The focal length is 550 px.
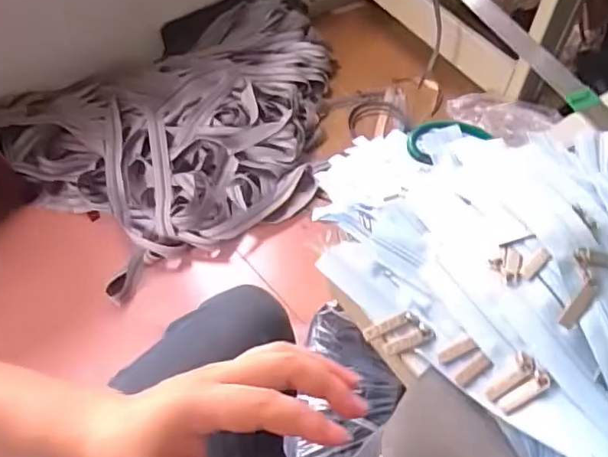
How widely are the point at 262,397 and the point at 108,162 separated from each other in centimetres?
116.1

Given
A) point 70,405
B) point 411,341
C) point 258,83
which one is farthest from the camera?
point 258,83

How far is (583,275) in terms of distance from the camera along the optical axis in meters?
0.338

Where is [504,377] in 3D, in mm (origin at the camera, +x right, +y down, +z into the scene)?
(133, 98, 353)

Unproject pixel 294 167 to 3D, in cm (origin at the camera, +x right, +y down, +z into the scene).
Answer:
(-2.1, -14.8, 134.8)

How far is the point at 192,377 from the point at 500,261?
0.219 m

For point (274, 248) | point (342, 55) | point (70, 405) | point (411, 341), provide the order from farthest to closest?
point (342, 55) > point (274, 248) > point (411, 341) > point (70, 405)

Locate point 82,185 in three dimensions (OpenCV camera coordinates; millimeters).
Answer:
(-505, -98, 1313)

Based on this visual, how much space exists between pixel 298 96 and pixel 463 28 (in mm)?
434

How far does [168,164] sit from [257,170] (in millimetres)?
204

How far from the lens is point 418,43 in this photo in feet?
4.962

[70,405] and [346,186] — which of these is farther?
[346,186]

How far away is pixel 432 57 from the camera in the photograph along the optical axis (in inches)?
53.84

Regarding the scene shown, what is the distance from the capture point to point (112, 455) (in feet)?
1.003

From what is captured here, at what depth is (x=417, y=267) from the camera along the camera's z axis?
40.9 cm

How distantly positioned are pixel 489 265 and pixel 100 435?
0.883 feet

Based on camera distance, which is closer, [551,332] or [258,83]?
[551,332]

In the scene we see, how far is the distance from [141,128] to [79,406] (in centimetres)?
108.3

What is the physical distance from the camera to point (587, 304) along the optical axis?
334 millimetres

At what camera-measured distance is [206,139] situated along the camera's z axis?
1323 millimetres

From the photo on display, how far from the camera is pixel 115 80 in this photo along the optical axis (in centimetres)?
145.7

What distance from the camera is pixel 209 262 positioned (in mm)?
1280

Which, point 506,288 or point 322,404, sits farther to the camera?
point 322,404
